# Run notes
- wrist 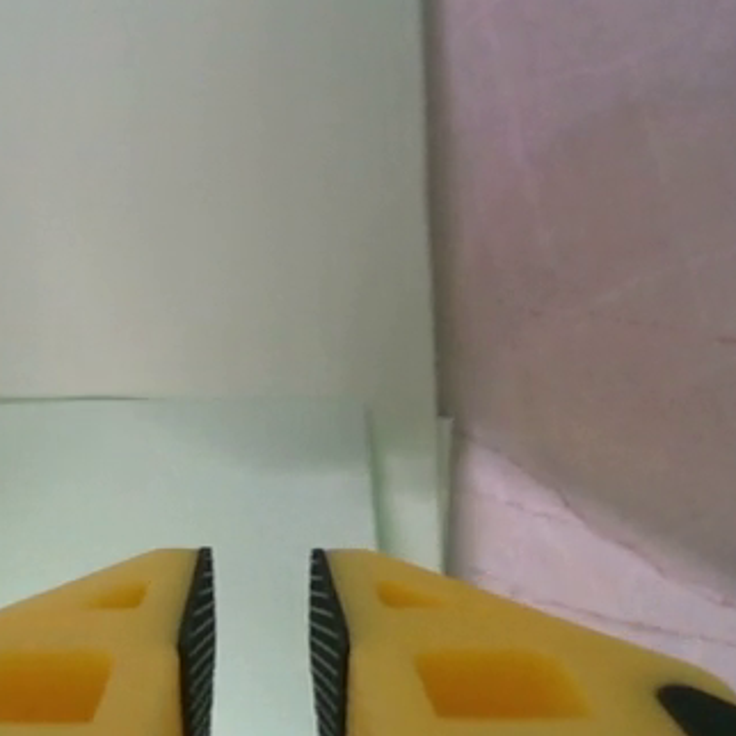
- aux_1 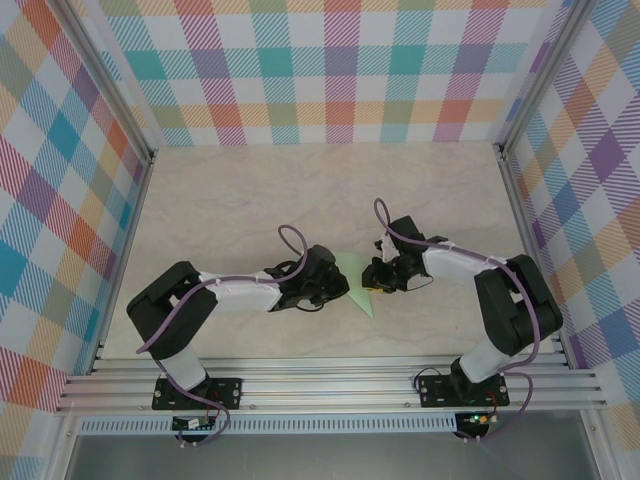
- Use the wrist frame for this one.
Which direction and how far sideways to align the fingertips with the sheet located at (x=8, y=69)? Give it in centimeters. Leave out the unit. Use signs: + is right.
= -2.8
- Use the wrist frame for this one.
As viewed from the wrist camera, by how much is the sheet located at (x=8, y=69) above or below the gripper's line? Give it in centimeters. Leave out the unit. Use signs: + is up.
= 4.7
